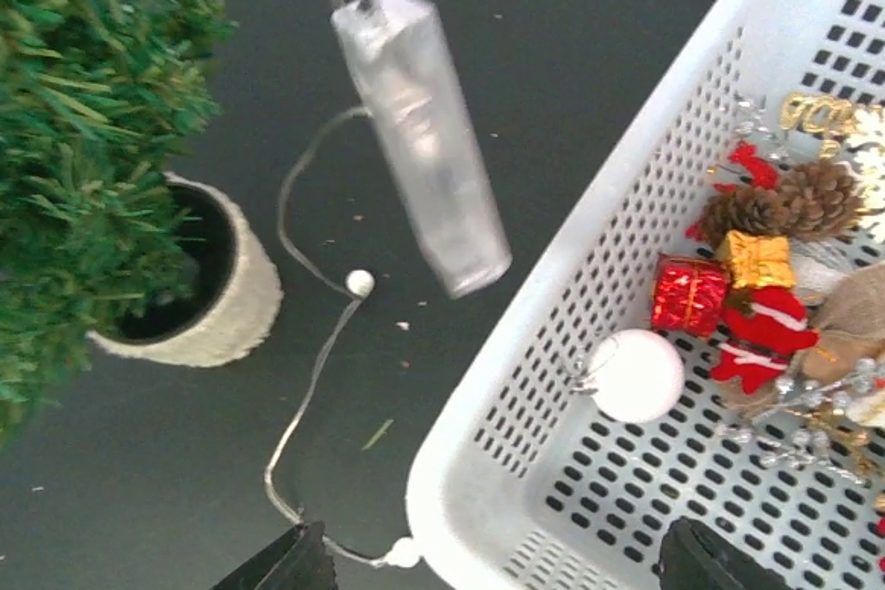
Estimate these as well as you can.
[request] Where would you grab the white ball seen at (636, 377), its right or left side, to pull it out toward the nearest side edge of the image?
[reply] right
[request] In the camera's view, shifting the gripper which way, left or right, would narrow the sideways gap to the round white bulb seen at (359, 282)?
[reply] left
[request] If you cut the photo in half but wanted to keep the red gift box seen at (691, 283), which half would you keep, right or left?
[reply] right
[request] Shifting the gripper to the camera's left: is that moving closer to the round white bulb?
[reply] yes
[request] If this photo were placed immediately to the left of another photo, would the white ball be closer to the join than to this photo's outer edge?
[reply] yes
